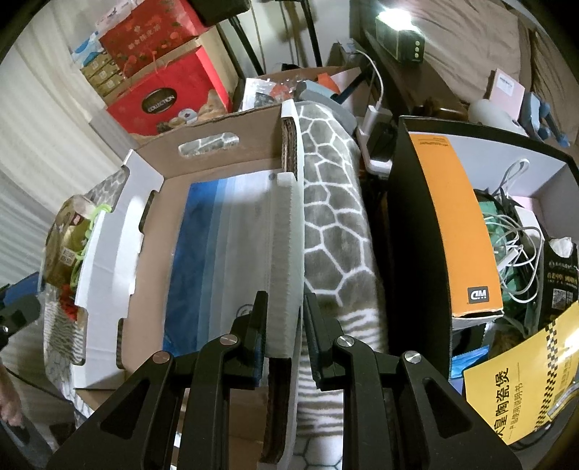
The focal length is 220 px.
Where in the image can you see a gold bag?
(65, 239)

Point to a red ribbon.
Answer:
(67, 304)

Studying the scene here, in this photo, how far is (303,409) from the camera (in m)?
0.116

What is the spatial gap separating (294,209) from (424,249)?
8.5cm

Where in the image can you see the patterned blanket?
[333, 224]

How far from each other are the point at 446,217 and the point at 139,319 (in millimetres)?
250

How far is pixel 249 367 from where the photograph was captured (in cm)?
6.9

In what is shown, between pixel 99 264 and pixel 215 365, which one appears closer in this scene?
pixel 215 365

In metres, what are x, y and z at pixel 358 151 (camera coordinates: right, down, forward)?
(0.089, -0.107, 0.245)

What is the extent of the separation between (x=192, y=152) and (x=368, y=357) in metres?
0.227

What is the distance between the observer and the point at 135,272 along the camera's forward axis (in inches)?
7.41

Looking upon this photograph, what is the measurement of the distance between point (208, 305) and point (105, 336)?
116mm

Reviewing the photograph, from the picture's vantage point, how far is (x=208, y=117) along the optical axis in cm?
54.0

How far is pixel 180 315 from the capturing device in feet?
0.508

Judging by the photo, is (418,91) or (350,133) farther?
(350,133)

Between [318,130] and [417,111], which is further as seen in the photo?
[417,111]

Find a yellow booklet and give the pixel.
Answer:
(521, 376)

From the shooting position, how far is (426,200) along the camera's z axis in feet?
0.361

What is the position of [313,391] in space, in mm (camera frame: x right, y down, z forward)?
(18, 99, 120)

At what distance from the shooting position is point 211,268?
165 mm

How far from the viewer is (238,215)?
18.0 cm
